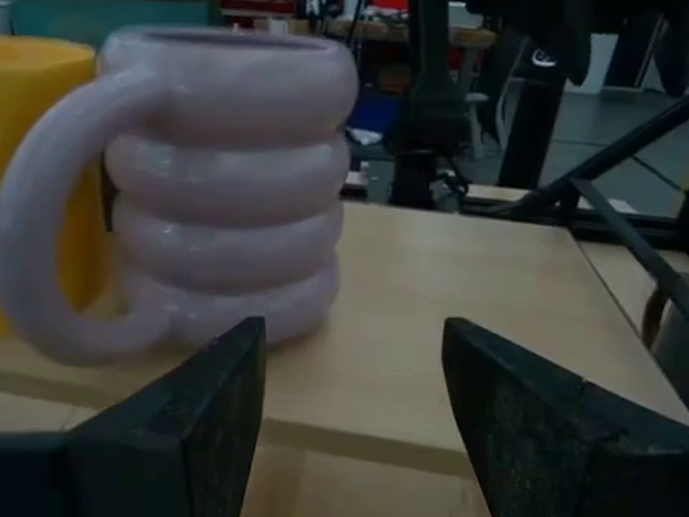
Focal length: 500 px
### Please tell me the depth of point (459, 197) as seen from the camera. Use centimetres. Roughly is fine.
The camera is 68 cm from point (459, 197).

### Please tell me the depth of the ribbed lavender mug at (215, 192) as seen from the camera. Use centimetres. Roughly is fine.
The camera is 15 cm from the ribbed lavender mug at (215, 192).

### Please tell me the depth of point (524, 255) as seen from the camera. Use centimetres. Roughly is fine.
The camera is 28 cm from point (524, 255).

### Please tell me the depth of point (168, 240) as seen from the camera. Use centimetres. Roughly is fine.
The camera is 15 cm from point (168, 240).

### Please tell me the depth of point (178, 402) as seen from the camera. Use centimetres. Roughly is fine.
The camera is 7 cm from point (178, 402).

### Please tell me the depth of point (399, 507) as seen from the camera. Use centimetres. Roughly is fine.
The camera is 30 cm from point (399, 507).

